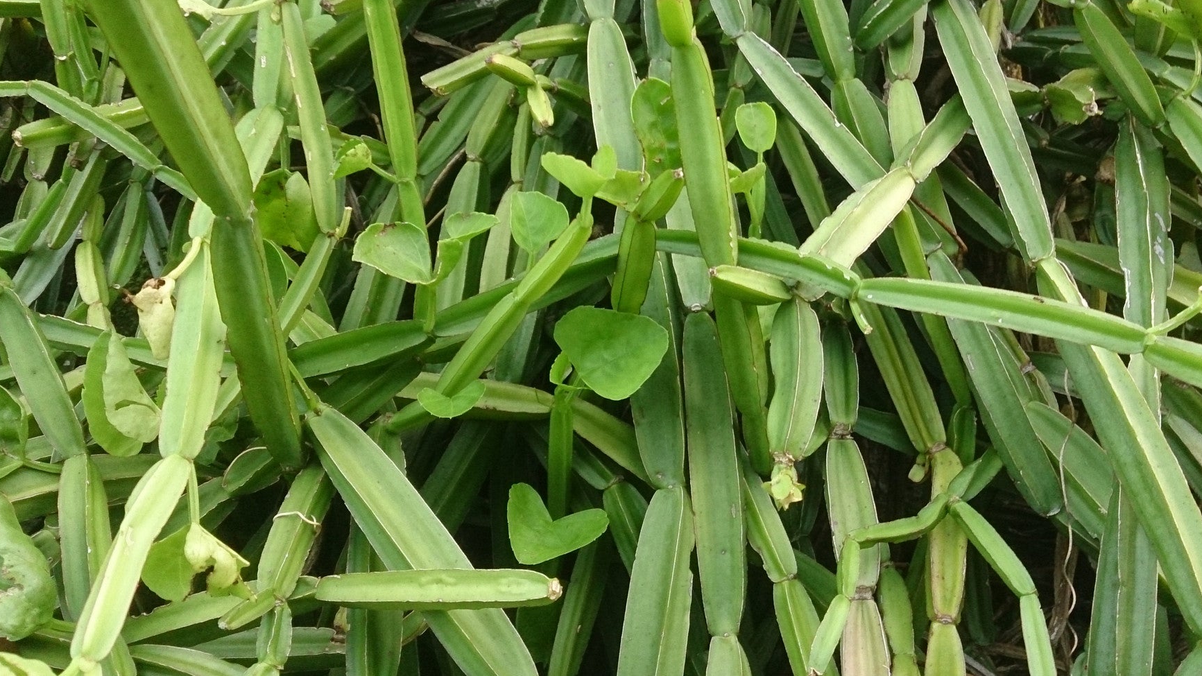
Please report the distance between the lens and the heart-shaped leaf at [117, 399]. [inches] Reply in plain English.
The distance between the lens and the heart-shaped leaf at [117, 399] is 18.1 inches.
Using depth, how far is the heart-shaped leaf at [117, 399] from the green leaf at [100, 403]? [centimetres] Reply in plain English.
As the crow flies, the heart-shaped leaf at [117, 399] to the green leaf at [100, 403] is 0.9 centimetres.
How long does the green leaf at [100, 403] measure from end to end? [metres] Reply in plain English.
The span of the green leaf at [100, 403] along its longest direction is 0.048 metres.
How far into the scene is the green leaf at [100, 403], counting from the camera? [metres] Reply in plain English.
Seen from the camera, the green leaf at [100, 403] lies at a depth of 0.461 metres.
